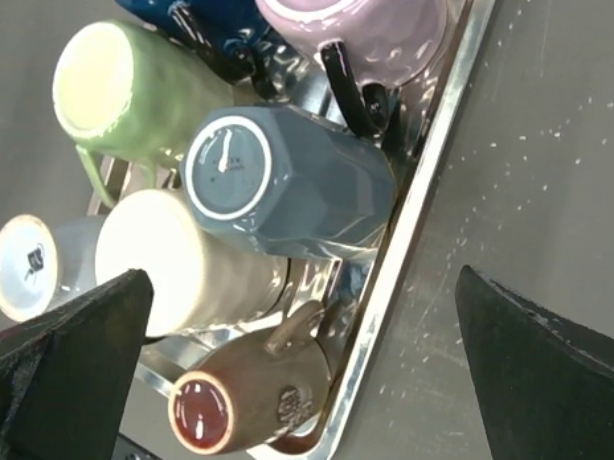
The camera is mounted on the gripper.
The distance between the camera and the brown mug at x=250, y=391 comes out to 11 inches.
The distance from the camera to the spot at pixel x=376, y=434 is 12 inches.
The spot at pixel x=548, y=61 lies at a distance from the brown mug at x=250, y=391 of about 9 inches.
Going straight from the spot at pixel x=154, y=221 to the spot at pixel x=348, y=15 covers 6 inches.
